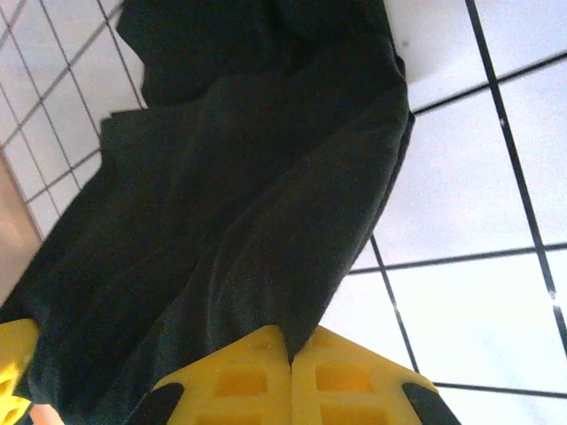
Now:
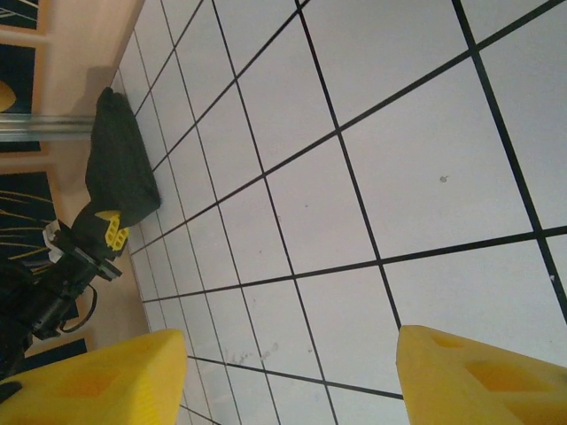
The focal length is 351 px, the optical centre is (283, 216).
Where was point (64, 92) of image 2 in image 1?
out of view
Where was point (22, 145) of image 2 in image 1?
out of view
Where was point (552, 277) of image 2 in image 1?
[502, 121]
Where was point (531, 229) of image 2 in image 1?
[486, 79]
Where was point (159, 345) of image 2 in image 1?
on the gripper
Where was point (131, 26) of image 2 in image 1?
out of view
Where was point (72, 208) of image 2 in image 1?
out of view
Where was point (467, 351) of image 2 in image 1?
on the gripper
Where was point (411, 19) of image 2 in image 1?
out of view
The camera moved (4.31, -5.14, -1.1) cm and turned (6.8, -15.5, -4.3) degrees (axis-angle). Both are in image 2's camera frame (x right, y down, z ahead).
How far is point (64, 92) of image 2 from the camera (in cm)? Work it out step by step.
Match in image 1: out of view, so can't triangulate
Depth ≈ 64.2 cm
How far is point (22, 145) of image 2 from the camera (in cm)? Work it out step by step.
Match in image 1: out of view, so can't triangulate
Depth ≈ 70.6 cm
